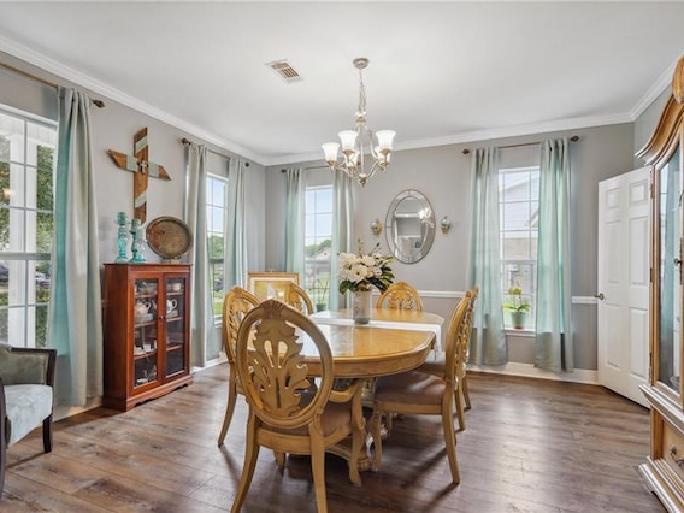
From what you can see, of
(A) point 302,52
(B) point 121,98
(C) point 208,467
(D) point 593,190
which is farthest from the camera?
(D) point 593,190

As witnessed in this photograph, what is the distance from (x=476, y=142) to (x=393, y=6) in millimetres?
2639

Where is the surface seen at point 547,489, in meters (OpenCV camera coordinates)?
(1.09, 1.24, 2.12)

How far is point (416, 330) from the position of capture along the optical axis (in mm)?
2612

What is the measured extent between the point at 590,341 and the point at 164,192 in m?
4.64

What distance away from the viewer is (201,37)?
2583 mm

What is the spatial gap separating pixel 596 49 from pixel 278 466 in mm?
3459

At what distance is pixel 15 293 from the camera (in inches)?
111

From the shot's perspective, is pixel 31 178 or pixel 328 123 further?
pixel 328 123

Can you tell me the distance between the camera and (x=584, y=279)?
4.17 meters

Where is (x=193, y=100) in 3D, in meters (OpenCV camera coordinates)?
(-1.38, -1.45, 3.62)

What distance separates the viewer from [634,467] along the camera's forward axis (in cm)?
236

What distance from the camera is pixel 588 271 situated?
4156 millimetres

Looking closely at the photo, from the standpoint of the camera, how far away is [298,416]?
1.71m

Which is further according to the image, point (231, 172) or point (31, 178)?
point (231, 172)

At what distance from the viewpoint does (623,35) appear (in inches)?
103

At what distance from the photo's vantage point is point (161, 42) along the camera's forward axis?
2.63m

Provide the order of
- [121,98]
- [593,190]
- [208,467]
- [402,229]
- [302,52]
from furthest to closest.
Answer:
[402,229] → [593,190] → [121,98] → [302,52] → [208,467]

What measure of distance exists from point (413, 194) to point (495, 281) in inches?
55.2

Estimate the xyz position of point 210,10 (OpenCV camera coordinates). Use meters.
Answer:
(-0.78, -1.45, 2.30)

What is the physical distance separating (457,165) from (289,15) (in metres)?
2.91

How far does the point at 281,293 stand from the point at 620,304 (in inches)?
142

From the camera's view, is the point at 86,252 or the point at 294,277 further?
the point at 294,277
